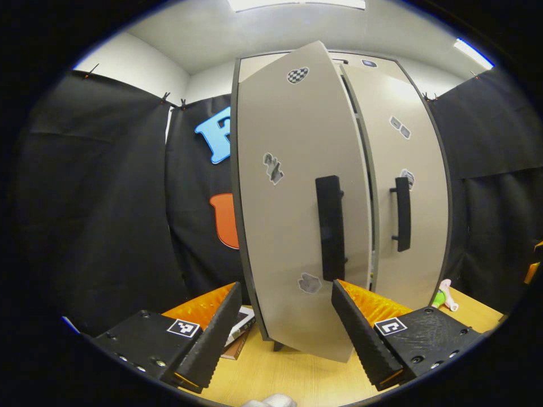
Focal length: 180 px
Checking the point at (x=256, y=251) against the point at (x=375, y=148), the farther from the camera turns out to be the point at (x=256, y=251).
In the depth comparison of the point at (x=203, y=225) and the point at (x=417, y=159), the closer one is the point at (x=417, y=159).
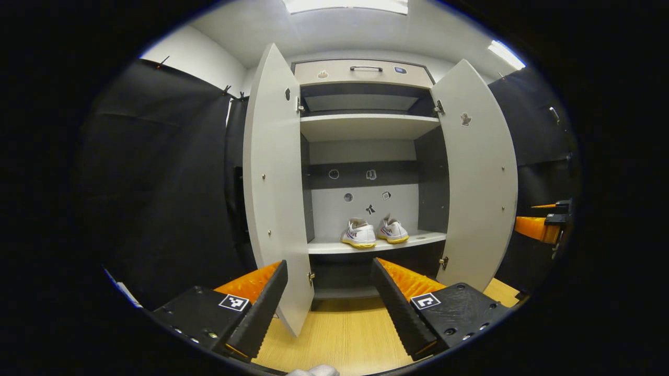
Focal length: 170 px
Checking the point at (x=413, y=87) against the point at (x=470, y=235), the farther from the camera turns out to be the point at (x=413, y=87).
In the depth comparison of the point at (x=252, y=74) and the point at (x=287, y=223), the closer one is the point at (x=287, y=223).
